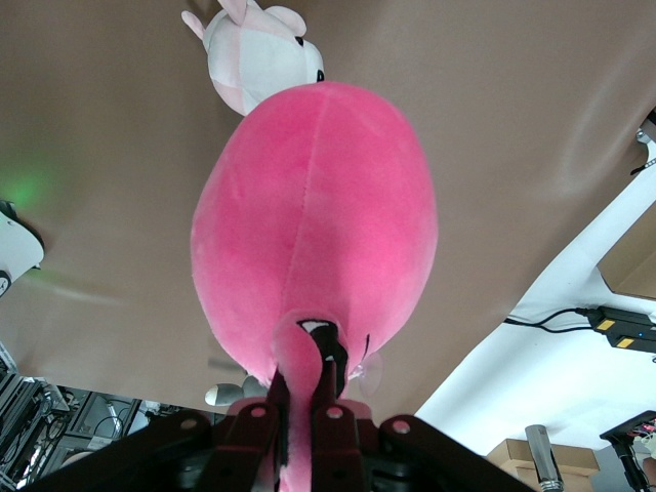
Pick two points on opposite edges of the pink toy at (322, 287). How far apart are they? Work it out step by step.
Actual size ≈ 10.9 cm
Endpoints: (195, 213), (397, 330)
Apparent size = √((397 − 195)² + (330 − 213)²) = 233 px
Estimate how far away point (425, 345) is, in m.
0.946
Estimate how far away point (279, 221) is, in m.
0.166
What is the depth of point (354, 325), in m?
0.165
